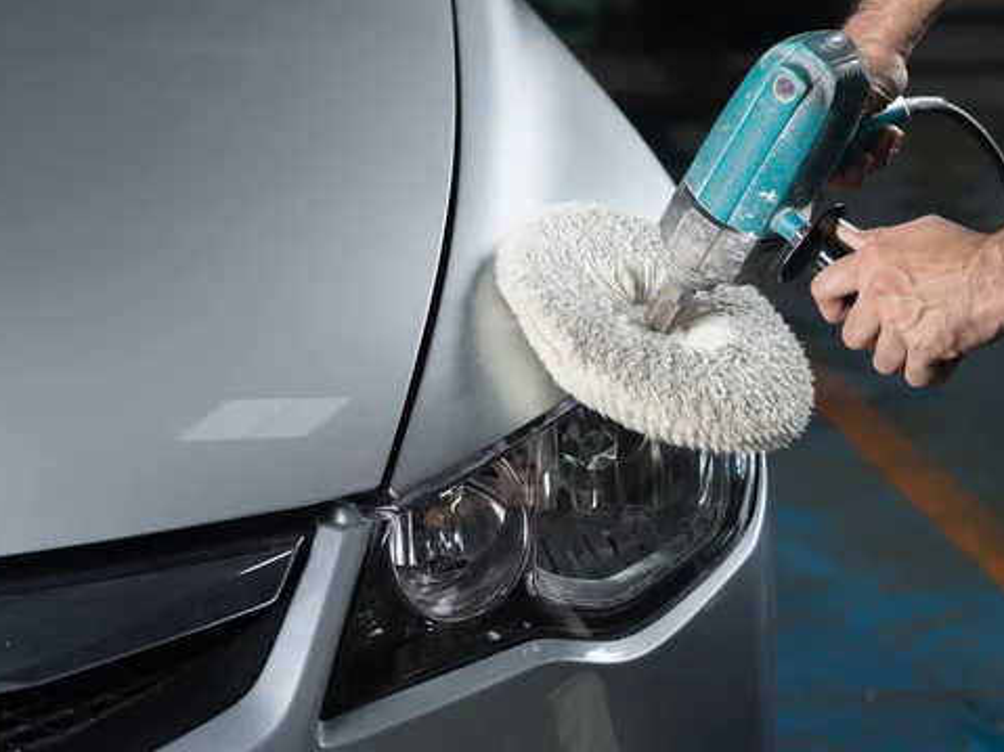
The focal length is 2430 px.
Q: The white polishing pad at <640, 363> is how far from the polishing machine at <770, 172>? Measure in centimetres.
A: Around 13.6 centimetres
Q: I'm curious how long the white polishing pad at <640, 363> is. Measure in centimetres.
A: Around 21.1 centimetres
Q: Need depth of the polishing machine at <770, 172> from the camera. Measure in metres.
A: Around 1.429 metres
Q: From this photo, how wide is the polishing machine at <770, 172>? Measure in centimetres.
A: Around 10.8 centimetres
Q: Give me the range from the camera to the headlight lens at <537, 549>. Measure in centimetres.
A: Around 146.5 centimetres
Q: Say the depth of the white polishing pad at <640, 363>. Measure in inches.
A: Around 56.4 inches
